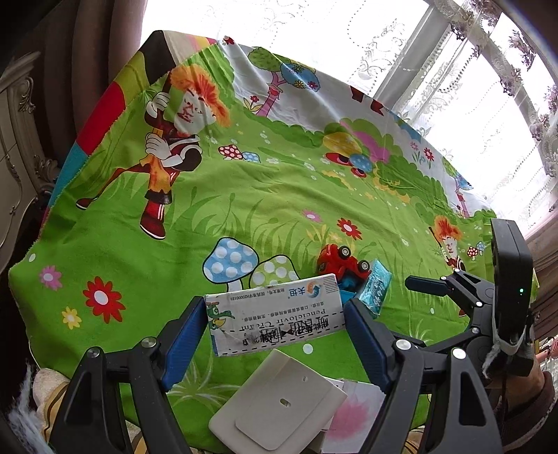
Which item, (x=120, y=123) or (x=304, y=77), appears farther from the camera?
(x=304, y=77)

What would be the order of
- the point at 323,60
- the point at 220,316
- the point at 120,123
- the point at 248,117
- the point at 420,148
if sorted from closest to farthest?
1. the point at 220,316
2. the point at 120,123
3. the point at 248,117
4. the point at 323,60
5. the point at 420,148

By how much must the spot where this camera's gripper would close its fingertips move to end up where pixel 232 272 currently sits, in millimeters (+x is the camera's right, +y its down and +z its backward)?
(-37, -8, -55)

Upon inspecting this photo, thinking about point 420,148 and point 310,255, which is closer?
point 310,255

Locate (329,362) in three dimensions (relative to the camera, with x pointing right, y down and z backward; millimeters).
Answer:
(50, 111, -171)

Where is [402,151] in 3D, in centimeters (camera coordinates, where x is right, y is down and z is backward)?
(31.2, -22.0, -42.8)

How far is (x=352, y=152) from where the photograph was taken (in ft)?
1.292

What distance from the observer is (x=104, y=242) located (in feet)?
0.422

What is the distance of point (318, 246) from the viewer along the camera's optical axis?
0.796 ft

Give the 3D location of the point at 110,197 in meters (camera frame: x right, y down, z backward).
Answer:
(-0.146, -0.039, -0.147)

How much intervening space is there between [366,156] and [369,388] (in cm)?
41.8

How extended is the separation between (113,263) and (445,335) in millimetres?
432

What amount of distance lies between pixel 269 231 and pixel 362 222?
154 millimetres

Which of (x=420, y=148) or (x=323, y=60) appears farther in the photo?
(x=420, y=148)

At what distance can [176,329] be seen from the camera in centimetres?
8.2

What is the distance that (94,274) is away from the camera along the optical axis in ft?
0.380

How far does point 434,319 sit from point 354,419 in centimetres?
22.8

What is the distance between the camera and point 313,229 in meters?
0.254

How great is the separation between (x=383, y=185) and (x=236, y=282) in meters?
0.371

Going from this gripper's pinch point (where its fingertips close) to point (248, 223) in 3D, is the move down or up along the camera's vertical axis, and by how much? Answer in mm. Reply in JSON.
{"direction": "up", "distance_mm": 54}

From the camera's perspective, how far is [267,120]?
13.30 inches

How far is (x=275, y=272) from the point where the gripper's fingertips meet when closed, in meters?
0.072

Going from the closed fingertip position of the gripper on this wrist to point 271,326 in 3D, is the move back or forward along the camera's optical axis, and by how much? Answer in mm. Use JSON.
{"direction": "back", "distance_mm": 29}

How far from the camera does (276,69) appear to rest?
34.4 cm

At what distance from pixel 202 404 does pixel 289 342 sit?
93mm

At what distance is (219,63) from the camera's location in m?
0.261

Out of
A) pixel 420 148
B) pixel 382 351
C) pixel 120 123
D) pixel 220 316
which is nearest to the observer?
pixel 382 351
